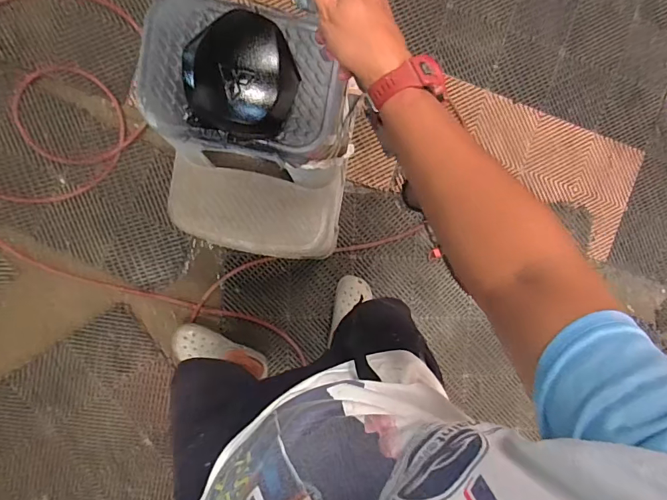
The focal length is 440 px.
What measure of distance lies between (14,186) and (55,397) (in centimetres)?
63.2

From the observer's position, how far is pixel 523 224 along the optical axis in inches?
12.77

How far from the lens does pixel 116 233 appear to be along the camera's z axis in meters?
1.37

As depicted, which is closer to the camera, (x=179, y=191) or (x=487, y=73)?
(x=179, y=191)

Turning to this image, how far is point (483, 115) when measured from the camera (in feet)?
4.49

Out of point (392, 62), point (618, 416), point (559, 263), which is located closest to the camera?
point (618, 416)

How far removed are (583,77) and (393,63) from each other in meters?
1.28

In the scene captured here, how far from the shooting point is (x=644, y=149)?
139.2 cm

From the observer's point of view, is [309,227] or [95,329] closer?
[309,227]

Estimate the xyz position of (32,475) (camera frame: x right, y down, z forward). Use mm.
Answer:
(-903, 683, 1422)

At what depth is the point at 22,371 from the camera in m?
1.39

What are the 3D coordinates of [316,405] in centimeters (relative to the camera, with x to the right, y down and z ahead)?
(-1.5, 15.3, 43.2)

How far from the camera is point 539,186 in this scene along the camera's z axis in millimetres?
1406

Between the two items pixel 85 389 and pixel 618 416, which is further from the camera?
pixel 85 389

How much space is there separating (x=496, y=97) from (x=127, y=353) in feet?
4.61

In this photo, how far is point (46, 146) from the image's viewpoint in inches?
52.40

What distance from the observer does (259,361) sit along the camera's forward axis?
4.378ft

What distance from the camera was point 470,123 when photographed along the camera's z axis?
1.37 meters

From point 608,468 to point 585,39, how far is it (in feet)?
5.09

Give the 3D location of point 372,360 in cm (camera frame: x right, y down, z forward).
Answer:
(5.2, 14.4, 56.7)

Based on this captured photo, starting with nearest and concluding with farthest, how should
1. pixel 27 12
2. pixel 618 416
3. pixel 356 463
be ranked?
pixel 618 416 < pixel 356 463 < pixel 27 12

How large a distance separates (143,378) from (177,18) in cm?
106.4

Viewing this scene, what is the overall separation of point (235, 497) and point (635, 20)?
1.73 meters
